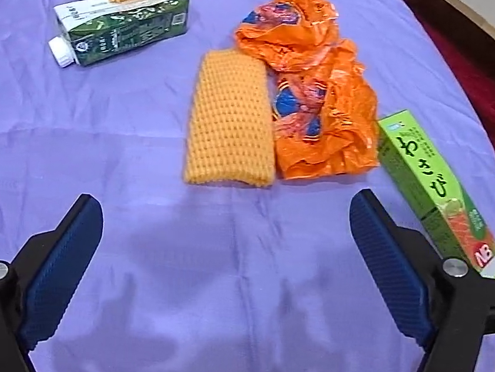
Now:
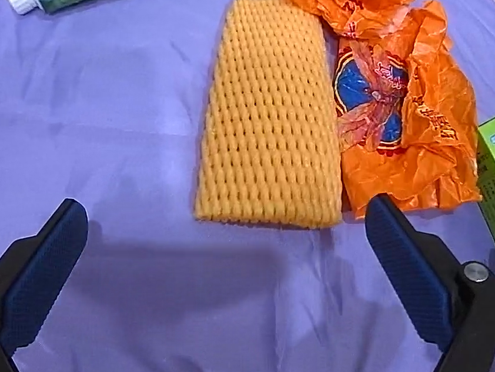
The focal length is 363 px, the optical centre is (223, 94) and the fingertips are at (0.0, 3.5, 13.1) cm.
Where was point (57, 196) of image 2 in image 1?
[98, 175]
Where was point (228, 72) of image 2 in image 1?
[202, 98]
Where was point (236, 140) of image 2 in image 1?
[207, 136]
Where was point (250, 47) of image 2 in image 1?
[215, 82]
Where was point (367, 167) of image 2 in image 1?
[294, 150]
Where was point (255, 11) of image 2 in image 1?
[219, 60]
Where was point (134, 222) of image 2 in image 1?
[147, 187]
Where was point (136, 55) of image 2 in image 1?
[143, 91]
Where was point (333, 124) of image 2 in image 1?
[268, 124]
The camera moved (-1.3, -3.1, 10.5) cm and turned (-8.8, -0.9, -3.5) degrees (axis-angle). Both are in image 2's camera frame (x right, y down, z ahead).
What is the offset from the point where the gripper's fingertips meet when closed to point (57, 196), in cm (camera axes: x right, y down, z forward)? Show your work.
In image 1: (98, 175)
Lens distortion: significant, but it mostly cancels in the depth
Without the rotation = (98, 175) rotated by (8.8, 0.9, 3.5) degrees = (104, 110)
Disparity in y = 110 − 196 = -86 px
Pixels from centre = 110 − 94 = 16 px
Depth = (focal length × move down − pixels from centre × move ahead) / disparity = (363 × (-3.1) − 16 × 10.5) / (-86) = (-1125.3 − 168) / (-86) = -1293.3 / (-86) = 15.0 cm
Right of the camera ≈ -7.6 cm
Down from the camera ≈ 4.7 cm
Offset = (right, down, depth) − fingertips = (-7.6, 4.7, 15.0) − (0.0, 3.5, 13.1) = (-7.6, 1.2, 1.9) cm
Would closing now pinch that exact spot? no
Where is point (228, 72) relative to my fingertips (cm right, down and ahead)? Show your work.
In image 1: (202, 98)
Lens distortion: small
Without the rotation = (202, 98) rotated by (8.8, 0.9, 3.5) degrees = (209, 41)
Disparity in y = 41 − 72 = -31 px
Pixels from centre = 41 − 94 = -53 px
Depth = (focal length × move down − pixels from centre × move ahead) / disparity = (363 × (-3.1) − (-53) × 10.5) / (-31) = (-1125.3 − (-556.5)) / (-31) = -568.8 / (-31) = 18.3 cm
Right of the camera = (x − centre x) × depth / focal length = (228 − 223) × 18.3 / 363 = 0.3 cm
Down from the camera = (y − centre y) × depth / focal length = (72 − 94) × 18.3 / 363 = -1.1 cm
Offset = (right, down, depth) − fingertips = (0.3, -1.1, 18.3) − (0.0, 3.5, 13.1) = (0.3, -4.6, 5.2) cm
Would closing now pinch that exact spot? no
